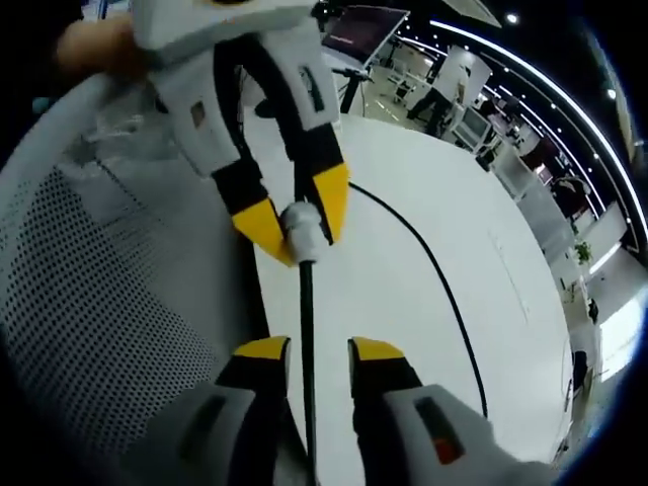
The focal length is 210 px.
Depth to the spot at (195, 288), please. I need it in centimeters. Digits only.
20.3
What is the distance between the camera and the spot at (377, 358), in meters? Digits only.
0.085
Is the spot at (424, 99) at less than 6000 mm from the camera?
Yes.
